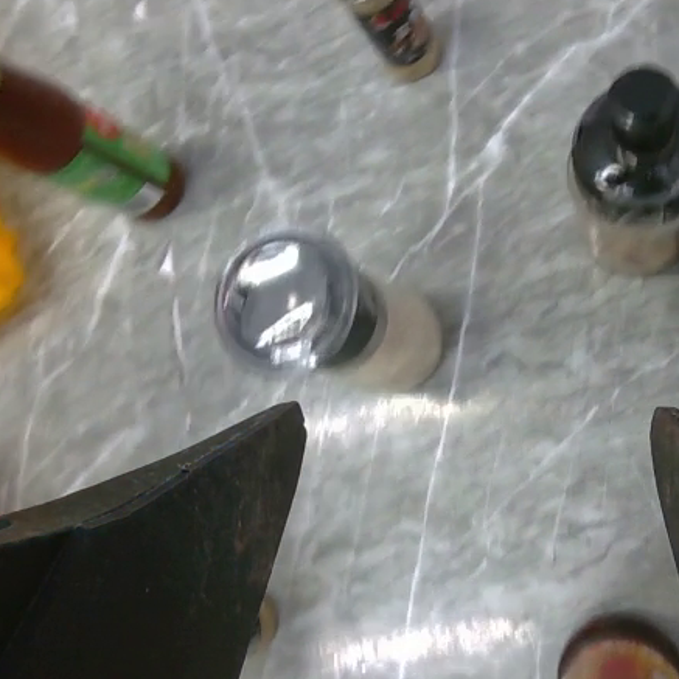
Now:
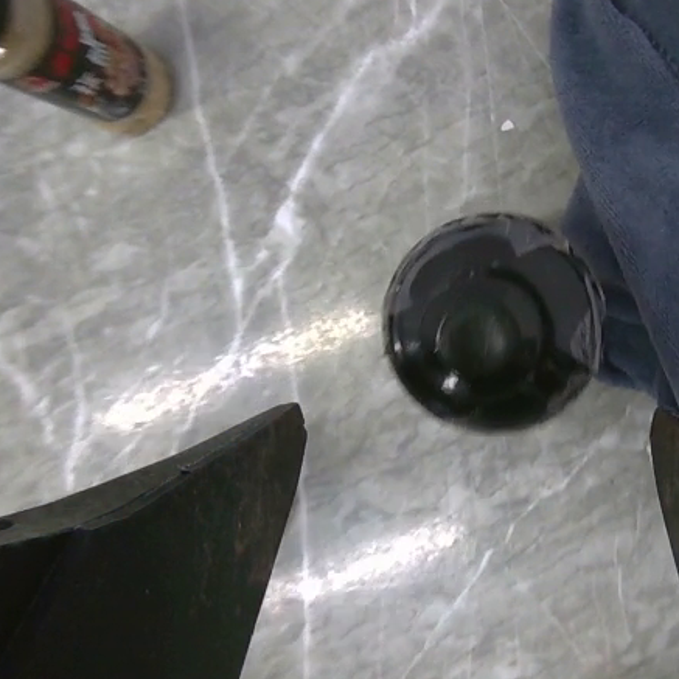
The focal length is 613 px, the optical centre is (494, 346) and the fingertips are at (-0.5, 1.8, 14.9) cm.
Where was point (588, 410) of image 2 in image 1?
out of view
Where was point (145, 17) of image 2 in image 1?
[433, 14]
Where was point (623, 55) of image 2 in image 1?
out of view
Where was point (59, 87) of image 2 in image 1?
[388, 28]
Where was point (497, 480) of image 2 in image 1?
[612, 351]
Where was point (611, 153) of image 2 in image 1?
out of view
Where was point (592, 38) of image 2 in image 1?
out of view
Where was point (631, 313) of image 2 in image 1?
out of view
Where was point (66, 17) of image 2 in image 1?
out of view
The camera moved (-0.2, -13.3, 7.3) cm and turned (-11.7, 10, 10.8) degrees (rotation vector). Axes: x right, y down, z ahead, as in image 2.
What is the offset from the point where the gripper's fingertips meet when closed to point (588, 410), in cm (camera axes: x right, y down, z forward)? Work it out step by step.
In image 1: out of view, so can't triangulate
Depth: about 26.6 cm
Right of the camera = (x - centre x) * depth / focal length = (588 - 494) * 26.6 / 613 = 4.1 cm
Down from the camera = (y - centre y) * depth / focal length = (410 - 346) * 26.6 / 613 = 2.8 cm
Offset = (right, down, depth) - fingertips = (4.1, 2.8, 26.6) - (-0.5, 1.8, 14.9) = (4.6, 1.0, 11.7) cm
Is that point where the fingertips would close? no
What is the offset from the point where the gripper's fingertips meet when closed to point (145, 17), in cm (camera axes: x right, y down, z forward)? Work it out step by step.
In image 1: (433, 14)
Lens distortion: small
With the camera's turn undone = (433, 14) rotated by (11.7, -10, -10.8) degrees = (216, -159)
Parallax in y = -159 - 17 = -176 px
Pixels from centre = -159 - 346 = -505 px
Depth = (focal length * move down - pixels from centre * move ahead) / parallax = (613 * (-13.3) - (-505) * 7.3) / (-176) = (-8152.9 - (-3686.5)) / (-176) = -4466.4 / (-176) = 25.4 cm
Right of the camera: about -14.7 cm
Down from the camera: about -13.9 cm
Offset = (right, down, depth) - fingertips = (-14.7, -13.9, 25.4) - (-0.5, 1.8, 14.9) = (-14.2, -15.7, 10.5) cm
Is that point where the fingertips would close? no
